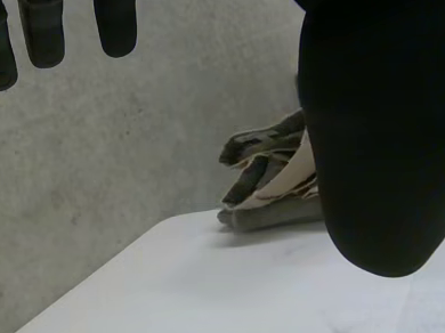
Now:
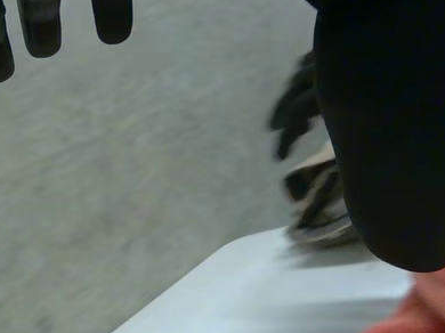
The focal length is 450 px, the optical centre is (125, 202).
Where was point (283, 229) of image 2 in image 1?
[212, 211]
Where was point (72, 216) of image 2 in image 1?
[25, 190]
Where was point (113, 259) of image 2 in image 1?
[61, 232]
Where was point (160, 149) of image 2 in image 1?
[107, 130]
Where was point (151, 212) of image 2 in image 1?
[96, 189]
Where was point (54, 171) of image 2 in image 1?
[9, 146]
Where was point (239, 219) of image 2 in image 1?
[173, 198]
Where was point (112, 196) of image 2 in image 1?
[62, 173]
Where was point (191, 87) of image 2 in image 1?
[138, 71]
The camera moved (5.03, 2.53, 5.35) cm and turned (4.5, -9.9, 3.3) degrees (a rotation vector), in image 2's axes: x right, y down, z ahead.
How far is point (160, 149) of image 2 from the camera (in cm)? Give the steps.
In image 1: (107, 130)
Lens distortion: small
With the camera's turn undone = (107, 130) rotated by (-4.5, 9.9, -3.3) degrees = (182, 164)
Disparity in x = 182 - 160 = 22 px
Pixels from centre = 182 - 125 = 57 px
Depth = (focal length * move right - pixels from centre * move ahead) / disparity = (450 * 5.03 - 57 * 5.35) / 22 = (2263.5 - 304.95) / 22 = 1958.55 / 22 = 89.0 cm
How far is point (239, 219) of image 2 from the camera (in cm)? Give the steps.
In image 1: (173, 198)
Lens distortion: small
With the camera's turn undone = (173, 198) rotated by (-4.5, 9.9, -3.3) degrees = (255, 229)
Disparity in x = 255 - 239 = 16 px
Pixels from centre = 255 - 125 = 130 px
Depth = (focal length * move right - pixels from centre * move ahead) / disparity = (450 * 5.03 - 130 * 5.35) / 16 = (2263.5 - 695.5) / 16 = 1568 / 16 = 98.0 cm
